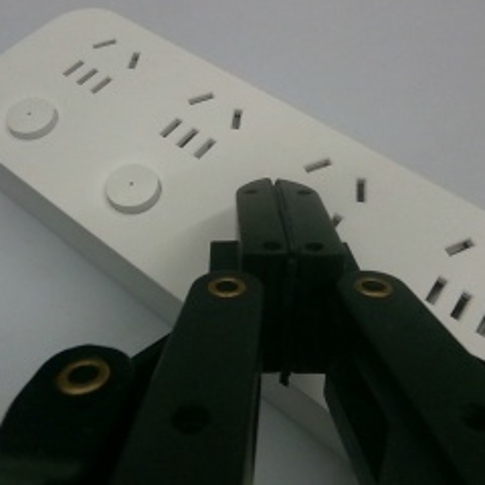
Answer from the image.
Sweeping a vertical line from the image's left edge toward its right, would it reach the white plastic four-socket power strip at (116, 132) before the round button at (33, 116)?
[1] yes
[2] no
[2] no
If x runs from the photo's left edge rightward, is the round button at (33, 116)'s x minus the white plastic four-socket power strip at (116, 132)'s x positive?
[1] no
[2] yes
[1] no
